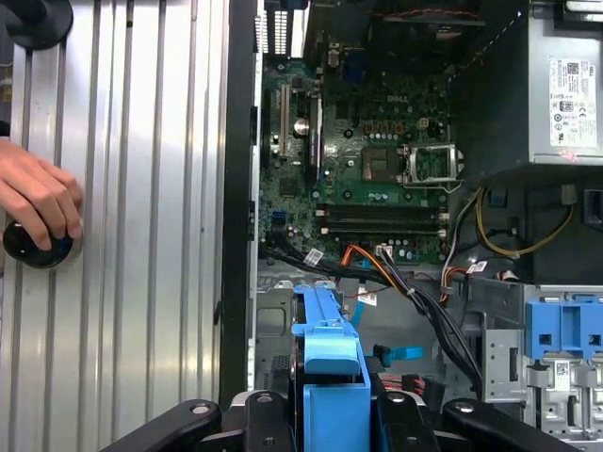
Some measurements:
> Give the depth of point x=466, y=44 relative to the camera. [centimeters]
about 35.8 centimeters
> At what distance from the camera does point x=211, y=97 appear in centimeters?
about 46.7 centimeters
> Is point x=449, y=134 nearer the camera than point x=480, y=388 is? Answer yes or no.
no
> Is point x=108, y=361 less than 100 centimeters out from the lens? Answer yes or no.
yes
